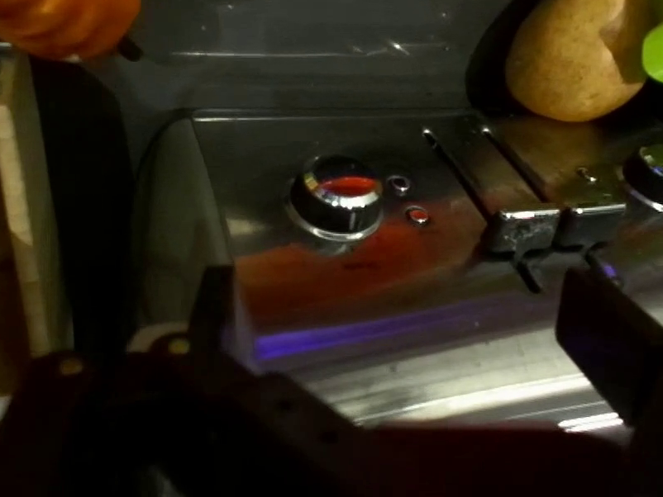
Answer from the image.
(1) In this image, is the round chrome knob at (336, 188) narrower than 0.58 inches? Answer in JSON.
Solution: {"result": false}
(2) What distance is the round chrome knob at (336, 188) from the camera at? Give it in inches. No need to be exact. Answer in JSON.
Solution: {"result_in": 9}
